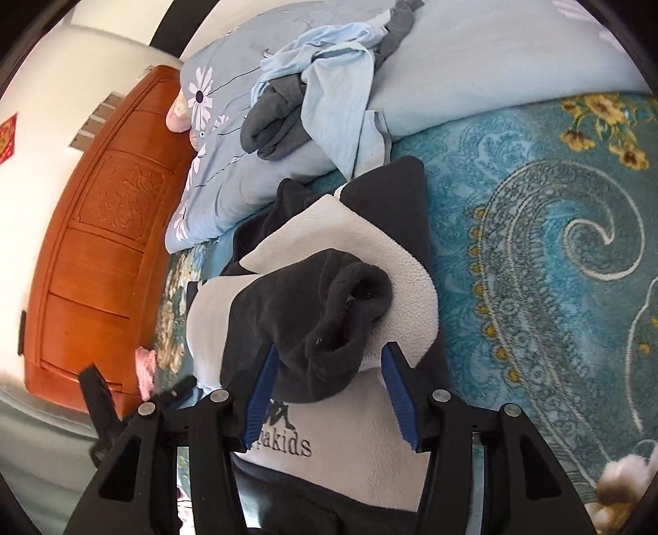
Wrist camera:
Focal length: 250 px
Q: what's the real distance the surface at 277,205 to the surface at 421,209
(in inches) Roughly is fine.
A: around 7 inches
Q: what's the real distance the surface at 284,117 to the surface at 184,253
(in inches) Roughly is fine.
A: around 24 inches
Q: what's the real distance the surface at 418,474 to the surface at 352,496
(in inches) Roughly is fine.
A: around 2 inches
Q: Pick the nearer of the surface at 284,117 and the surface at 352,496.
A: the surface at 352,496
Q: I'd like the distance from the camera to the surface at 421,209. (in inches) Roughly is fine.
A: around 7 inches
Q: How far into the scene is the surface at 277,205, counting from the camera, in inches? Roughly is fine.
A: around 11 inches
